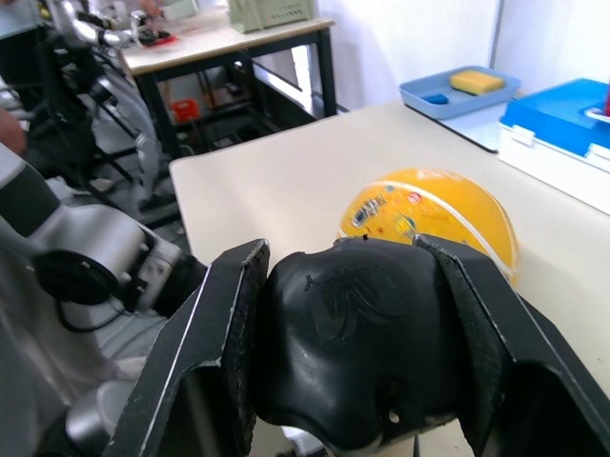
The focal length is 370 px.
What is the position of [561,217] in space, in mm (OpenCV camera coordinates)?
(351, -9, 506)

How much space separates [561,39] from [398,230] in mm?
823

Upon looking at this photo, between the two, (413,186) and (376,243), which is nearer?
(376,243)

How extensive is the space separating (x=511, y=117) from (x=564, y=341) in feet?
2.02

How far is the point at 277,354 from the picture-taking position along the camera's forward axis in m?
0.07

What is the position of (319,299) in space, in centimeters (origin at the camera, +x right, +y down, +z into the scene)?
(0.3, 1.5, 7.3)

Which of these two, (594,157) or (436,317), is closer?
(436,317)

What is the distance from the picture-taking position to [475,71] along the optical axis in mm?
857

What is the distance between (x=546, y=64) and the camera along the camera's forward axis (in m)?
0.87

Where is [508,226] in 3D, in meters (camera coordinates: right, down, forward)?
(0.173, 0.002, 0.317)

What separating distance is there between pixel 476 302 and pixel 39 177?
35.4 cm

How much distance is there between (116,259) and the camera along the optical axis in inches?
11.94

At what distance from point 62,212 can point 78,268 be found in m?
0.06

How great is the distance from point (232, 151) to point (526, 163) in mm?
554

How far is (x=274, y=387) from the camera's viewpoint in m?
0.07

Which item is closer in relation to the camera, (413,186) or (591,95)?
(413,186)

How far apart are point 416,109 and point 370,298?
0.83m

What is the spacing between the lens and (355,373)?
0.06 m

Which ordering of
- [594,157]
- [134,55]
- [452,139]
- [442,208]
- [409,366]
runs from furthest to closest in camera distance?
[134,55] → [452,139] → [594,157] → [442,208] → [409,366]

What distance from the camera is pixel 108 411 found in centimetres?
42.2

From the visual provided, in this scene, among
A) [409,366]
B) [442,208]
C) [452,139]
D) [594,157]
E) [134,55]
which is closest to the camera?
[409,366]

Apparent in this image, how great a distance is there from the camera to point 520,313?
6.3 cm

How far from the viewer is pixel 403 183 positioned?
33.0cm
